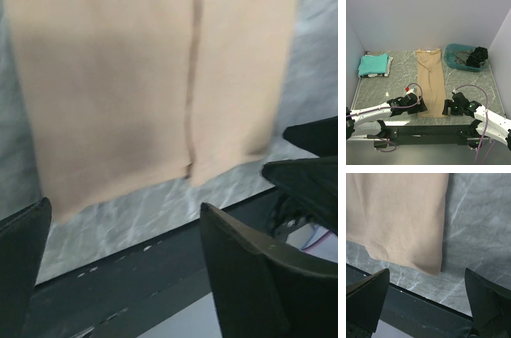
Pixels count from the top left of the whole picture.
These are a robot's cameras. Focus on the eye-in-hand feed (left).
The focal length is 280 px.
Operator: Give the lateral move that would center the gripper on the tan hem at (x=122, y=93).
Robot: 0.3 cm to the left
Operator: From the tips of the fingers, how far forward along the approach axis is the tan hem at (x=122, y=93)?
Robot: about 7.5 cm
